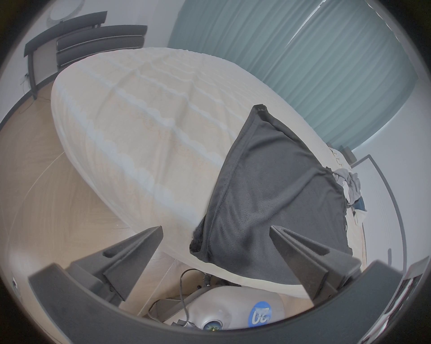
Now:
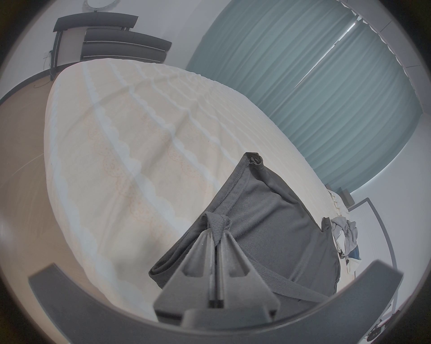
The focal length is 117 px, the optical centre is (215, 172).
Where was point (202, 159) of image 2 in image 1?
[215, 115]
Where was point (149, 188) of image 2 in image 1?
[184, 135]
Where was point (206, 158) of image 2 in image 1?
[217, 114]
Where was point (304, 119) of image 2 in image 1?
[297, 79]
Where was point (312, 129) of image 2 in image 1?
[307, 89]
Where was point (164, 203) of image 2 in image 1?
[197, 143]
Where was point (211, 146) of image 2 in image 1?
[218, 106]
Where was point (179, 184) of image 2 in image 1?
[204, 131]
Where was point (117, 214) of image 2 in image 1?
[166, 153]
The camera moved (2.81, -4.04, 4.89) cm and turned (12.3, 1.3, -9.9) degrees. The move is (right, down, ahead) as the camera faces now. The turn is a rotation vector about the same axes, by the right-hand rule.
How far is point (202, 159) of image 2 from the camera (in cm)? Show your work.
Same point in image 1: (215, 115)
Lens distortion: small
Without the rotation = (215, 115) rotated by (-12.3, -1.3, 9.9) degrees = (219, 144)
Disparity in x = 219 - 202 = 17 px
Pixels from centre = 219 - 215 = 4 px
Depth = (focal length * move right - pixels from centre * move ahead) / disparity = (117 * 2.81 - 4 * 4.89) / 17 = (328.77 - 19.56) / 17 = 309.21 / 17 = 18.2 cm
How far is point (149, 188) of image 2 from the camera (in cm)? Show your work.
Same point in image 1: (184, 135)
Lens distortion: too large to triangulate
Depth ≈ 10.8 cm
